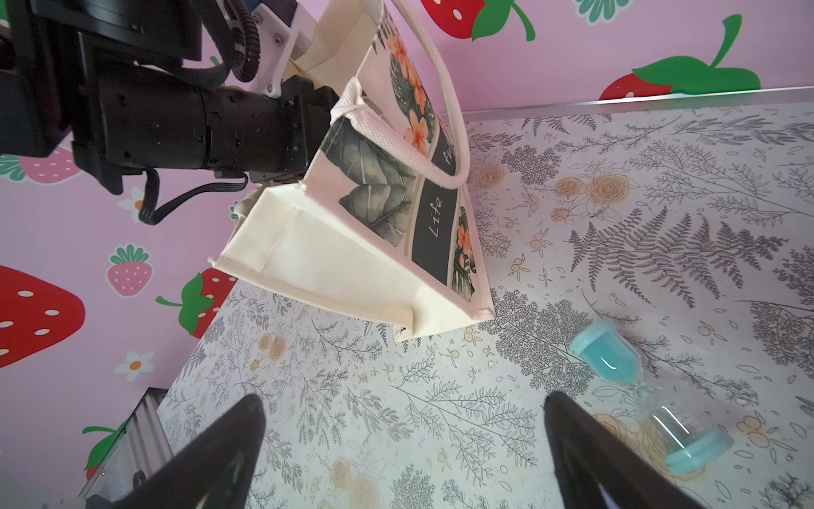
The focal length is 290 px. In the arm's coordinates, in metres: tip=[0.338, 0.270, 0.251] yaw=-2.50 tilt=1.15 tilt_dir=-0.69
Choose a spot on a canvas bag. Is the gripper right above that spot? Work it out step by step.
Canvas bag: at (360, 241)
Spot straight below the gripper: (522, 449)
Offset right in the image ≈ -0.048 m
Offset up in the image ≈ 0.102 m
Image right, in the arm's axes = (cos(yaw), sin(yaw)) = (cos(-2.50), sin(-2.50)) = (-0.801, -0.598)
Image up, in the arm's axes = (-sin(yaw), cos(yaw)) = (0.598, -0.801)
Move = offset right × image right + offset up × image up = -0.048 × (-0.801, -0.598) + 0.102 × (0.598, -0.801) = (0.099, -0.053) m
New position = tip + move = (0.338, 0.270) + (0.099, -0.053) = (0.437, 0.217) m
Length of the move = √(0.099² + (-0.053)²) = 0.112 m
Lined up (within 0.02 m)? 0.112 ≥ 0.02, so no
